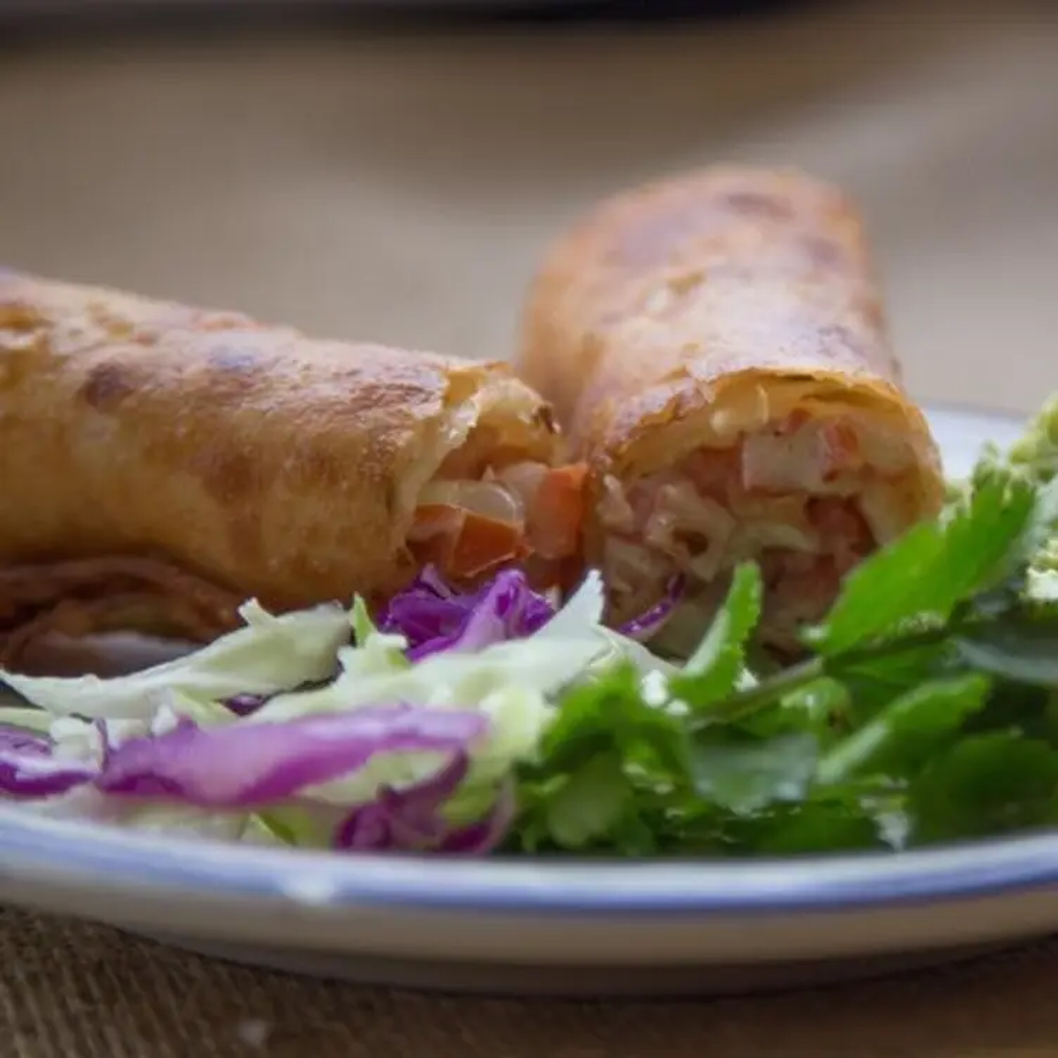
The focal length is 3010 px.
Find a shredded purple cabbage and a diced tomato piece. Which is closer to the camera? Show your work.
Shredded purple cabbage: at (276, 753), depth ≈ 28.1 cm
Diced tomato piece: at (557, 512), depth ≈ 35.2 cm
Compare the depths: 28.1 < 35.2
Closer: shredded purple cabbage
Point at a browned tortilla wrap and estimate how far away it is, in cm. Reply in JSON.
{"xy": [719, 331], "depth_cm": 36.3}
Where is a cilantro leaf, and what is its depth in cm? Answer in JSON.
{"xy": [932, 569], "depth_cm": 28.6}
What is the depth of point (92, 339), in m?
0.357
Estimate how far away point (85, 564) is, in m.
0.358
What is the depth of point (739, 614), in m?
0.283
